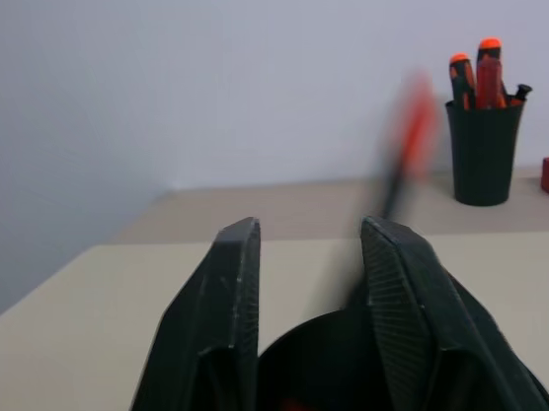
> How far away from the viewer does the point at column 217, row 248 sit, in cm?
Looks like 7.7 centimetres.
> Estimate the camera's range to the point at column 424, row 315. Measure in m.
Somewhere near 0.061 metres.
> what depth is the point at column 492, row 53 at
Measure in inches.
The depth is 16.9 inches.
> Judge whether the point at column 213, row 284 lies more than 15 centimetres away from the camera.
no
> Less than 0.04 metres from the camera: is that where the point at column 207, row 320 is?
no
